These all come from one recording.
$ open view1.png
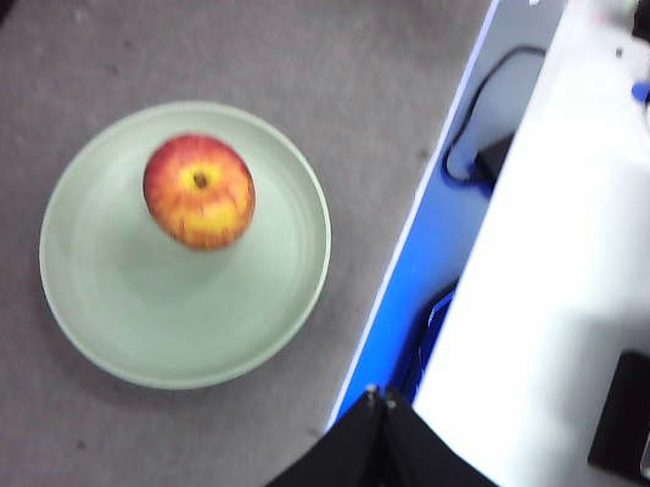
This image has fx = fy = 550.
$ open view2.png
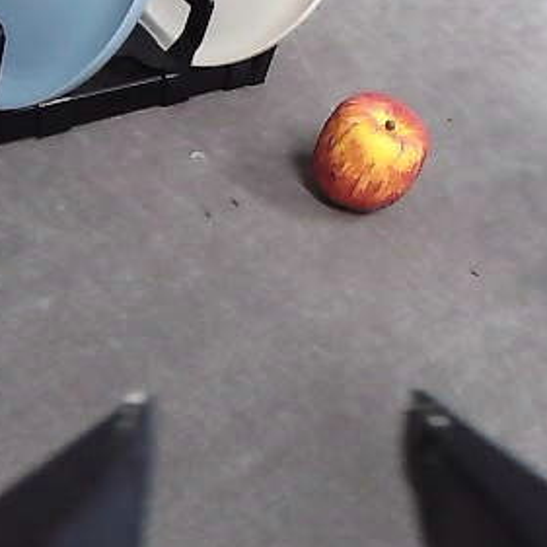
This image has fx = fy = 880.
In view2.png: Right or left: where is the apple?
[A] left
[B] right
[B] right
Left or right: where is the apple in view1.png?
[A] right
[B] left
[B] left
